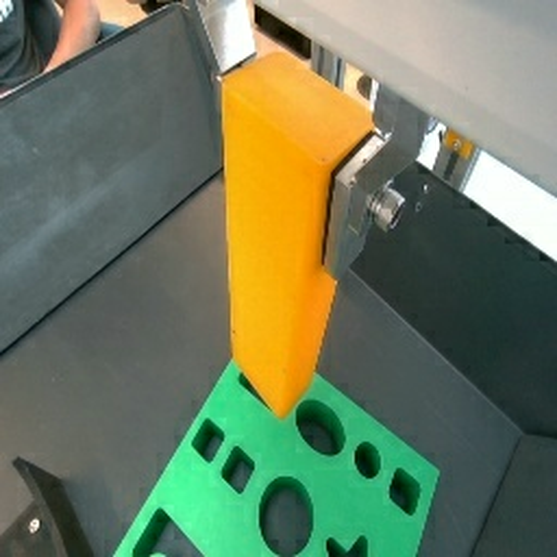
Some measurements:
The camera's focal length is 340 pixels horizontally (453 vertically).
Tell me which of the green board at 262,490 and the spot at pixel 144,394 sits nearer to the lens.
green board at 262,490
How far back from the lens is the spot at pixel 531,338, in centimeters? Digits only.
36
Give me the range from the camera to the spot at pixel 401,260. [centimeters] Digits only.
44
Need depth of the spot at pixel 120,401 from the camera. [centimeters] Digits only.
42
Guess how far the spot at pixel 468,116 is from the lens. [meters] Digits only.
0.07
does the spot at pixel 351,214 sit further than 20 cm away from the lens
no
